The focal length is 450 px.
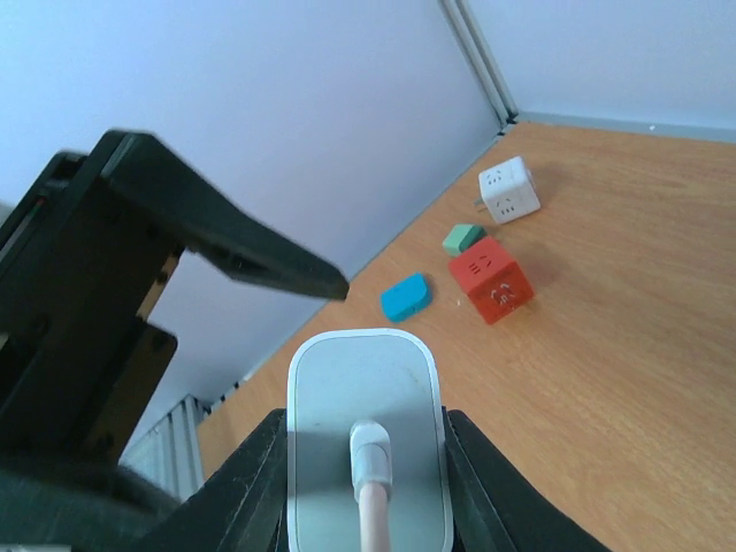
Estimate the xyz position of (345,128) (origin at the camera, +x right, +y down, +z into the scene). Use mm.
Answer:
(-29, -221, 692)

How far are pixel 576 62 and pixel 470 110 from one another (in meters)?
0.202

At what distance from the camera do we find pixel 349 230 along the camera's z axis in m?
0.759

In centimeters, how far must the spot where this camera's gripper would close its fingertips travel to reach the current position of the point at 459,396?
38.1

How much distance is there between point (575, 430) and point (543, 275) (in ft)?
0.588

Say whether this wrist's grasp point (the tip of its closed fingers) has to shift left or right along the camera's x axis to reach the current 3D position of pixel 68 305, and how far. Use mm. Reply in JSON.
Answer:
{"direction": "left", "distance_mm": 92}

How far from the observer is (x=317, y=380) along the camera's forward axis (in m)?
0.081

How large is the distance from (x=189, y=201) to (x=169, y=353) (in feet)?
0.242

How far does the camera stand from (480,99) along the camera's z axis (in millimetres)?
772

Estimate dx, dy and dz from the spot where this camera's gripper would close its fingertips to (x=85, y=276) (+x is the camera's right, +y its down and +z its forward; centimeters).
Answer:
(-8.8, -3.3, 4.5)

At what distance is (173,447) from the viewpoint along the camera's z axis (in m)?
0.674

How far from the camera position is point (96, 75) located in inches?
21.09

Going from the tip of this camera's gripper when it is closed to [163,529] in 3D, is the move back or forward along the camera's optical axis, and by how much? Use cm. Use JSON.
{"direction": "back", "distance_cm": 4.4}

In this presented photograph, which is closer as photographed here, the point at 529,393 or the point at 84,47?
the point at 529,393

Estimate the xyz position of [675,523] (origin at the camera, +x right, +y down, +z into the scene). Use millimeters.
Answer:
(204, 165, 293)

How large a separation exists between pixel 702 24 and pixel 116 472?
0.586m

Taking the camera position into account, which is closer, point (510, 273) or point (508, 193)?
point (510, 273)

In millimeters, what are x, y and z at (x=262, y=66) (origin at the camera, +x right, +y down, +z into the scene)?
(-138, -280, 611)

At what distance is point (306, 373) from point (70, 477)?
0.310 ft

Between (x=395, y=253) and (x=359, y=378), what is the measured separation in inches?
23.88

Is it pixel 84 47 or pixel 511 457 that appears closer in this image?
pixel 511 457

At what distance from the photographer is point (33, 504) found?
4.07 inches

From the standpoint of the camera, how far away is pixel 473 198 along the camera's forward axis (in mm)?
662

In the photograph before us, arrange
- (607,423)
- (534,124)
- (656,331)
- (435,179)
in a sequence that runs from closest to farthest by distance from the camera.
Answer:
(607,423), (656,331), (534,124), (435,179)

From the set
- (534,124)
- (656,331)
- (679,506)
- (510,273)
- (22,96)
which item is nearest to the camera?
(679,506)

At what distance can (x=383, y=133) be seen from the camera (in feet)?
2.364

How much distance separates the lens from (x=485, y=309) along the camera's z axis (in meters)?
0.476
